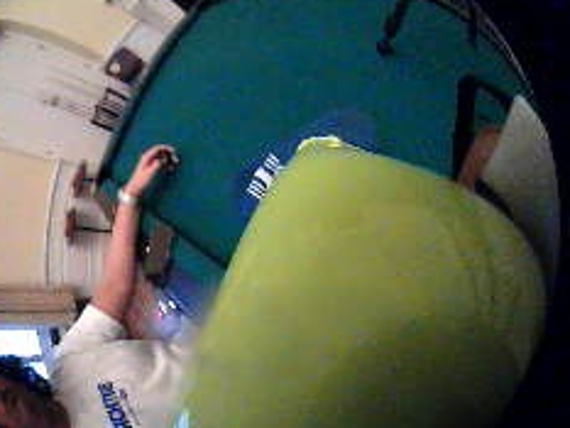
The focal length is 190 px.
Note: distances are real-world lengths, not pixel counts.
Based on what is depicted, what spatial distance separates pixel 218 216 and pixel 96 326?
44.3 centimetres

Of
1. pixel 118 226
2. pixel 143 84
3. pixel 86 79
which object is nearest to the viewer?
pixel 118 226

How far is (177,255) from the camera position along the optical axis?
379 mm

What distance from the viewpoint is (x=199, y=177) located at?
451mm

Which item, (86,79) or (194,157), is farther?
(86,79)

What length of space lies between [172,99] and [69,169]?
253.8 centimetres

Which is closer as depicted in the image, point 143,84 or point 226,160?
point 226,160

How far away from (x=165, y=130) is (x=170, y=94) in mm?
188

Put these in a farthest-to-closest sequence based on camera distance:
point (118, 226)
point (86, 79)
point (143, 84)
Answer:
point (86, 79) → point (143, 84) → point (118, 226)

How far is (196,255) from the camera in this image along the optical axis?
0.364m

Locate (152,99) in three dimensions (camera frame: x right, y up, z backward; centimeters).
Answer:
(-53.0, 51.7, -60.5)

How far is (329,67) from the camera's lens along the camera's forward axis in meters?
0.389

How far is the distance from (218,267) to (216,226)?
0.107m

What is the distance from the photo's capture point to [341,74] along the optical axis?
377 millimetres

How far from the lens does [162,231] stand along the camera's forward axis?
385 millimetres

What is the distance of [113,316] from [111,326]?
28mm

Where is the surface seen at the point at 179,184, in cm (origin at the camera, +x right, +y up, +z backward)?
(-28.5, 8.6, -46.6)

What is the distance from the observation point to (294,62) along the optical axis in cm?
41.9

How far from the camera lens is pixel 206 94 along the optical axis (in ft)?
1.644

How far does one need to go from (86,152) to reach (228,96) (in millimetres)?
2816

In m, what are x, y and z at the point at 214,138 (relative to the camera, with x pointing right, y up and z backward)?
(-0.177, 0.204, -0.456)

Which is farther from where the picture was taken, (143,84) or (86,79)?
(86,79)

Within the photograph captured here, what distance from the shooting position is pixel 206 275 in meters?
0.349
